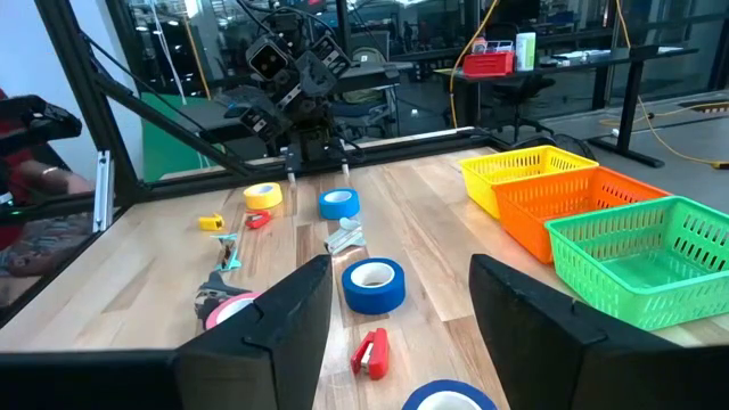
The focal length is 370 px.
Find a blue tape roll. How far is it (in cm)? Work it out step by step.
Location: (373, 278)
Edges: (343, 286), (404, 286)
Apparent span = 404 - 343 = 61 px
Real span: about 5.9 cm
Distance from the camera = focal length * real span / apparent span = 370 * 5.9 / 61 = 35.8 cm
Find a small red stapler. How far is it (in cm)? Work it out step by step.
Location: (370, 358)
Edges: (369, 331), (369, 376)
Apparent span = 376 - 331 = 45 px
Real span: about 3.6 cm
Distance from the camera = focal length * real span / apparent span = 370 * 3.6 / 45 = 29.6 cm
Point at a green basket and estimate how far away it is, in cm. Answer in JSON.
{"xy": [641, 252], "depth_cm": 37.7}
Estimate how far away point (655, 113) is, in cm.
329.2
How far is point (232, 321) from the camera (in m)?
0.066
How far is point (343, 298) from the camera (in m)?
0.373
